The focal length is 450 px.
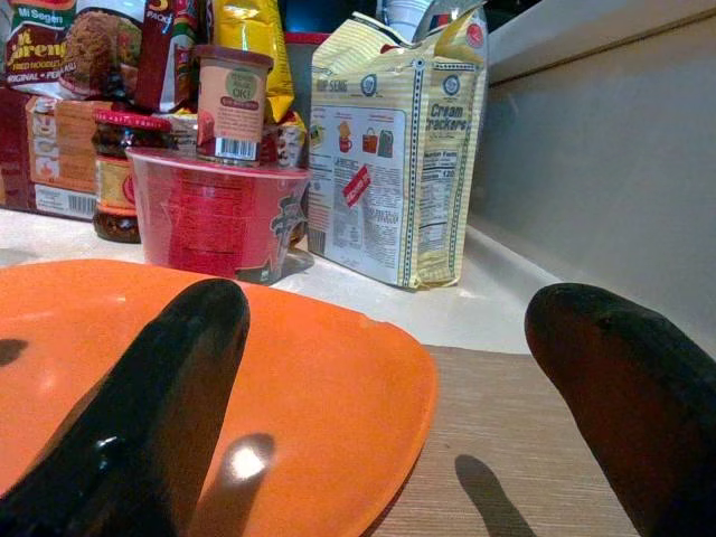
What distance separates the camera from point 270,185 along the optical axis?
0.985 feet

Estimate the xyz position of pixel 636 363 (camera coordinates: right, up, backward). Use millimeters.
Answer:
(44, -16, -71)

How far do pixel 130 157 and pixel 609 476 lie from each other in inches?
12.34

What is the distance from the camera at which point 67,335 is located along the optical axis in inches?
8.10

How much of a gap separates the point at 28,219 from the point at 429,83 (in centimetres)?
37.3

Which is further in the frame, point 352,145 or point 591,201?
point 352,145

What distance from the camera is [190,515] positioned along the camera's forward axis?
0.227 feet

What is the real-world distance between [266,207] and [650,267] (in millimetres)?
235

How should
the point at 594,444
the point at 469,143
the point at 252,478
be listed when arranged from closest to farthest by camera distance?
the point at 594,444, the point at 252,478, the point at 469,143

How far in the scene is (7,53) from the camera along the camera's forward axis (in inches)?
15.64

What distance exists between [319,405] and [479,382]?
94mm

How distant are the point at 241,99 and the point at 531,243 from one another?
0.26 meters

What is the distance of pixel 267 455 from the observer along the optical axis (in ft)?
0.48

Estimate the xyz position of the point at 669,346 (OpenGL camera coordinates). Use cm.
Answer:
(4.8, -1.3, -6.9)

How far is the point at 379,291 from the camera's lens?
0.36 meters

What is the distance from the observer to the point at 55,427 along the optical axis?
0.15 m

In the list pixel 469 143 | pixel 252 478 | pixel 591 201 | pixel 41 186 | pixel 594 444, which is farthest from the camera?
pixel 41 186

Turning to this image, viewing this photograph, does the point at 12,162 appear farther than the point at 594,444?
Yes

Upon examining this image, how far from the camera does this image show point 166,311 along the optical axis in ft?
0.26

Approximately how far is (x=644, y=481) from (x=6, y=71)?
0.53m

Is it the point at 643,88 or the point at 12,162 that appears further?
the point at 12,162

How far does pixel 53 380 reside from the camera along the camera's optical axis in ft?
0.57

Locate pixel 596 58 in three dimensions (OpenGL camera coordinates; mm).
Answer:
(169, 145, -318)
